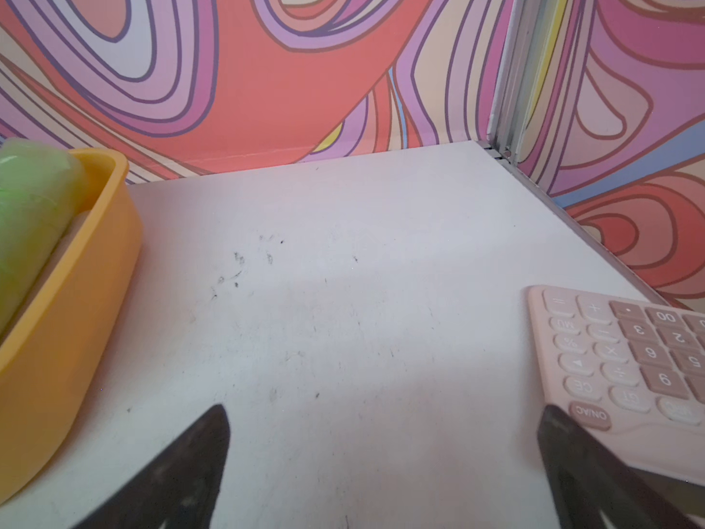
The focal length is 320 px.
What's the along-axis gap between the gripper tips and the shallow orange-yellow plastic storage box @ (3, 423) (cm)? 2.2
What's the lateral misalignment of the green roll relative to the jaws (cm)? 20.7 left
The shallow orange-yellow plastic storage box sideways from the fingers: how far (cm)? 15.4 left
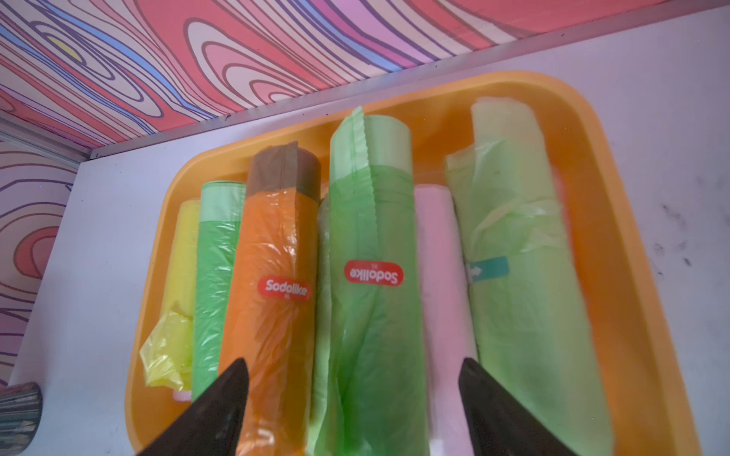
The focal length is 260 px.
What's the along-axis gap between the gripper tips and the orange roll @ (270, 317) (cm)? 3.3
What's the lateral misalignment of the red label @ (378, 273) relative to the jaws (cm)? 1.1 right
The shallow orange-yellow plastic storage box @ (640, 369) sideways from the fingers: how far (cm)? 13.4 right
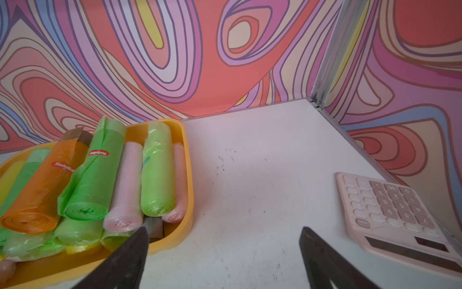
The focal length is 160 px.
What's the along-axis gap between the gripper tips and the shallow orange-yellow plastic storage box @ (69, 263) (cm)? 8.6
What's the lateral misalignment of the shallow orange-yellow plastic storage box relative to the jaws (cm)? 24.4 left
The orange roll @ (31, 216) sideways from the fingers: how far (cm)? 21.6 left
